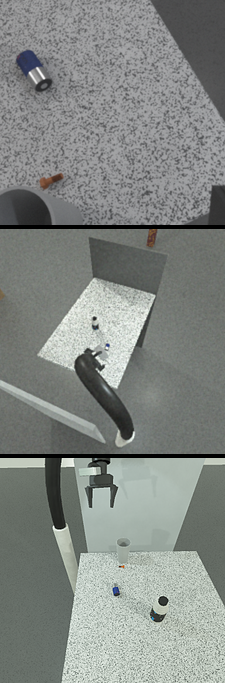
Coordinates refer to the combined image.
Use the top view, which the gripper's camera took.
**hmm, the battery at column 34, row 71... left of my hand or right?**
Left, as far as I can tell.

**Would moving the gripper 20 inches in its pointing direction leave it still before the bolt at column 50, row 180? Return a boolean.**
False

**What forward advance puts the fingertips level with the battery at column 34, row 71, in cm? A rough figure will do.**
Roughly 31 centimeters ahead of the tips.

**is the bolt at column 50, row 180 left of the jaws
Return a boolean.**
True

